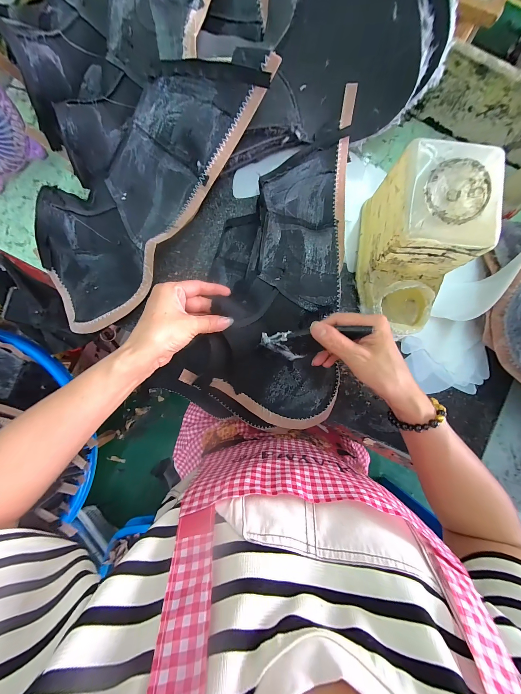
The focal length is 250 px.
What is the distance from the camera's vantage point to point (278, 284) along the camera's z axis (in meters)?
0.338

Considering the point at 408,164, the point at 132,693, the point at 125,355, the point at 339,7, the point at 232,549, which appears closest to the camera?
the point at 132,693

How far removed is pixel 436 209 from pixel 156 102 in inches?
14.17

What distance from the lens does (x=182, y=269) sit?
376 millimetres

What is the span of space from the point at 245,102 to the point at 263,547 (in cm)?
46.4

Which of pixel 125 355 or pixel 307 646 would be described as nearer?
pixel 307 646

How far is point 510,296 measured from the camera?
0.983 feet

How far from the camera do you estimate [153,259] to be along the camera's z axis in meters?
0.341

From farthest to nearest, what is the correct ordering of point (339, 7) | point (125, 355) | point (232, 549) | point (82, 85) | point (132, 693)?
1. point (82, 85)
2. point (339, 7)
3. point (125, 355)
4. point (232, 549)
5. point (132, 693)

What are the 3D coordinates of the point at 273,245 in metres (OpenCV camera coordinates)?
(0.018, -0.141, 0.343)

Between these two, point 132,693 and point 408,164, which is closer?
point 132,693

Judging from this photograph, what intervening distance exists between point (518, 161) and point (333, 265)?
0.374 m

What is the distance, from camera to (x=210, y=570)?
164mm

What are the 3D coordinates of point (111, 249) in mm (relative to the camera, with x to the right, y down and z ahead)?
(-220, -144, 366)

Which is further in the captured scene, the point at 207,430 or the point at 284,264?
the point at 207,430

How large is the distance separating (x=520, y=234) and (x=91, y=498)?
4.994ft

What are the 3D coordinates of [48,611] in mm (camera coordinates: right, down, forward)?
(-144, 179, 168)

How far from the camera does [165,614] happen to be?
0.485 ft

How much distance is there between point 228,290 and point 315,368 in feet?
0.532

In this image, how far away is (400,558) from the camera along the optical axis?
0.587 feet

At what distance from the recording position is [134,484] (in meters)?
1.093

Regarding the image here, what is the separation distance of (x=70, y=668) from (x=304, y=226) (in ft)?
1.421

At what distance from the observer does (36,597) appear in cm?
17.1
